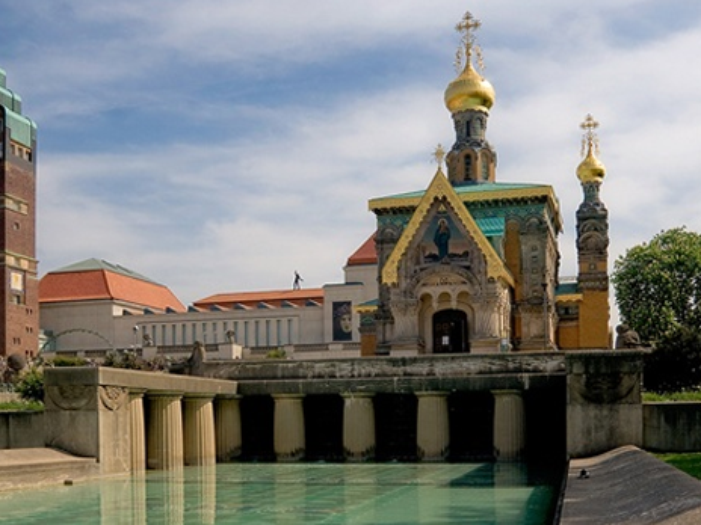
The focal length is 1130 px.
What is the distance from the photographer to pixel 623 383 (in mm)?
26664

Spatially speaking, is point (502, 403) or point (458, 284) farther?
point (458, 284)

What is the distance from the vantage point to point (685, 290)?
77187 mm

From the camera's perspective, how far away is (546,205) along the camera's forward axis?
64.4 m

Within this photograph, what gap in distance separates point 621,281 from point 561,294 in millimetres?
11903

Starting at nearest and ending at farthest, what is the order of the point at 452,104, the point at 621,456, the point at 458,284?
the point at 621,456, the point at 458,284, the point at 452,104

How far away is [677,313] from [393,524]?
63469 millimetres

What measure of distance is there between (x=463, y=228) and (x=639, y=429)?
111ft

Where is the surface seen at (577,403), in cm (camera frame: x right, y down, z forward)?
(537, 334, 2668)

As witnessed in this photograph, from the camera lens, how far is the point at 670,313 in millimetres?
75546

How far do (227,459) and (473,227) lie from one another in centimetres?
2755

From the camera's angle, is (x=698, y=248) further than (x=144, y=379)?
Yes

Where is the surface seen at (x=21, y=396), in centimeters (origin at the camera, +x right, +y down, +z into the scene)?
(-1126, 458, 3851)

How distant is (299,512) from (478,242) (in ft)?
131

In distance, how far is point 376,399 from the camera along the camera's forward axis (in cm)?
3779

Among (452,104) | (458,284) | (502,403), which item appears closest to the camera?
(502,403)

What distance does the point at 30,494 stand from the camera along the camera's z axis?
22012 millimetres

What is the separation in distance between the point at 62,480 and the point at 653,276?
59.5m

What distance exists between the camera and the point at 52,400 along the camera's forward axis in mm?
26567

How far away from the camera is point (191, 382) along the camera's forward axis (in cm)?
3164

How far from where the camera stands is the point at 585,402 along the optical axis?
26.7m

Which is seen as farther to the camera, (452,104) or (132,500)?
(452,104)

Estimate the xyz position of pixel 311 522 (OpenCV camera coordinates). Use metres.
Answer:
(-0.63, 4.24, 18.31)
